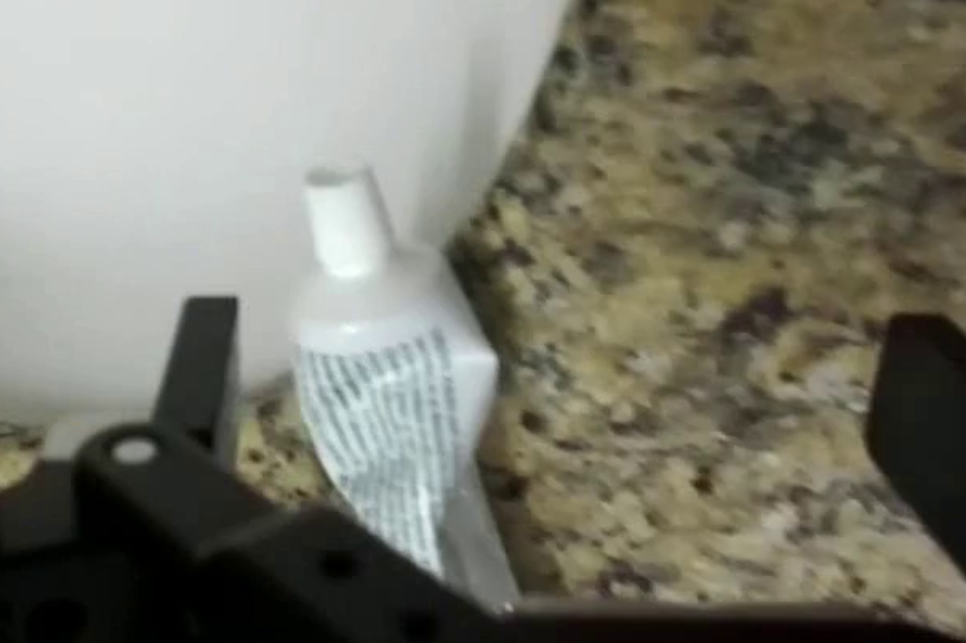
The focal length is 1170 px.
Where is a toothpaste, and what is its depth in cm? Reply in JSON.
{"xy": [397, 367], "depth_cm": 24.0}
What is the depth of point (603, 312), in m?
0.257
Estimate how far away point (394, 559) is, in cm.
9.3
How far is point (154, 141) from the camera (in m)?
0.285
